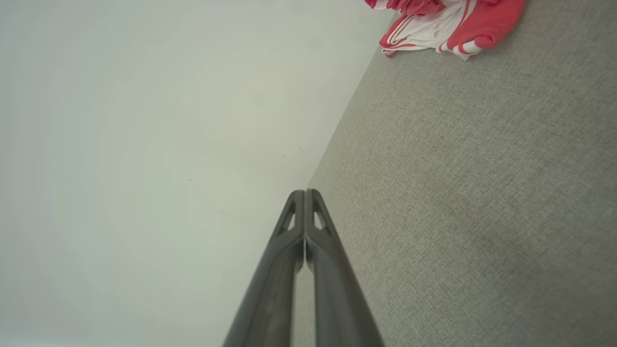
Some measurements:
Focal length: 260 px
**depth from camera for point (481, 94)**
19.5 cm

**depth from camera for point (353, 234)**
29.4 cm

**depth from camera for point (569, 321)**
10.5 cm

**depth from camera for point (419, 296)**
18.1 cm

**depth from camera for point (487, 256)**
14.8 cm

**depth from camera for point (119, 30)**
42.9 cm

